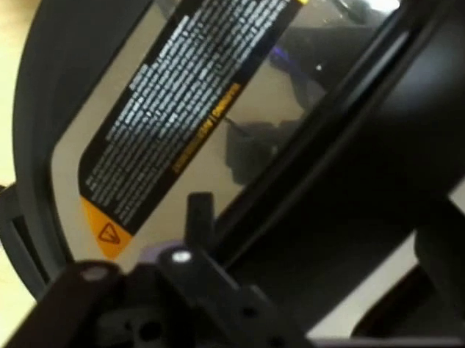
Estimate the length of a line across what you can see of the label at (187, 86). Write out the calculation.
True span ~ 3.6 cm
Opposite edges: (146, 56), (225, 113)
Apparent span = sqrt((225 - 146)**2 + (113 - 56)**2) = 97 px
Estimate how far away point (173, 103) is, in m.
0.197
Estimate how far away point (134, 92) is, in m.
0.200
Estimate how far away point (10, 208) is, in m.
0.266
